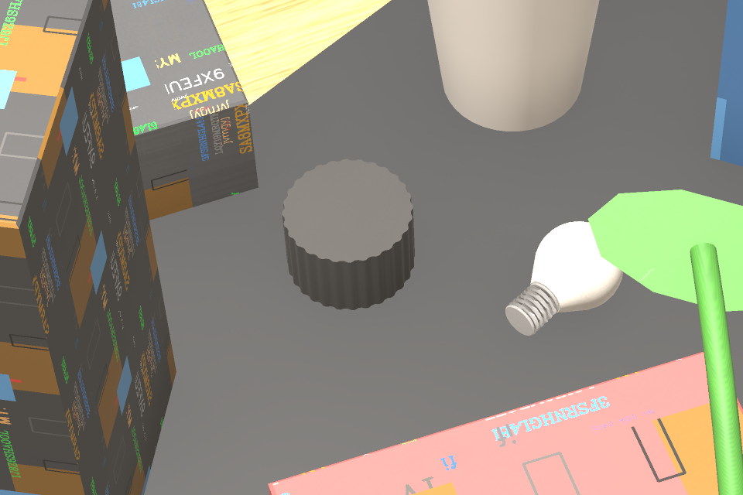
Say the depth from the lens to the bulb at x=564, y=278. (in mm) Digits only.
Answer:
750
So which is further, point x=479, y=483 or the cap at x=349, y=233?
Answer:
cap at x=349, y=233
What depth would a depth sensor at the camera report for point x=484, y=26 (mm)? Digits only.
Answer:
767
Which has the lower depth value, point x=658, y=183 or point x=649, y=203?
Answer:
point x=649, y=203
